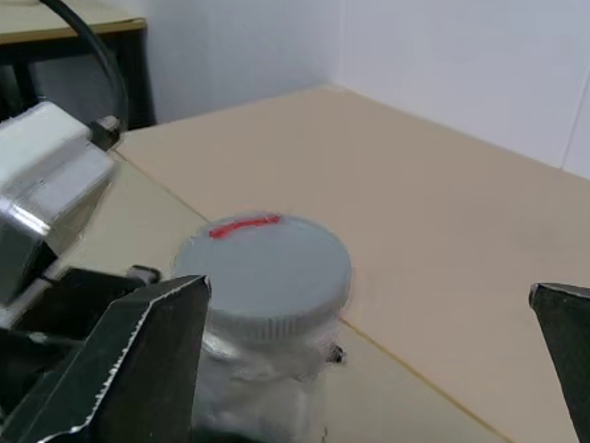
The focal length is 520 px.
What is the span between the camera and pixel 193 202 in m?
0.537

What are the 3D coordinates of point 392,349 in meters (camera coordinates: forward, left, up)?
(0.366, -0.069, -0.092)

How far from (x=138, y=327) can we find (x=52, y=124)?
89 mm

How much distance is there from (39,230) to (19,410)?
0.235 feet

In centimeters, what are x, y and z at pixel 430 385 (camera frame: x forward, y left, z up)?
(33.6, -8.9, -10.9)

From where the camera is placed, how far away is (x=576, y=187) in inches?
24.14

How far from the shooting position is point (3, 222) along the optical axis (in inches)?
4.87

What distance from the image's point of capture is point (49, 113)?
14.3cm

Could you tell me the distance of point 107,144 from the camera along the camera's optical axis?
15.8 cm

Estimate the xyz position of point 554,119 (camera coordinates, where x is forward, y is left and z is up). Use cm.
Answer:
(64.4, -32.7, 12.9)

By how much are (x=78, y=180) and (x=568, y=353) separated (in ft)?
0.389

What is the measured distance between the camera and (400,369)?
349 millimetres

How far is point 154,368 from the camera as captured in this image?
73mm

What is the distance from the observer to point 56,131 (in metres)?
0.138

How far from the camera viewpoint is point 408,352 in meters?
0.363
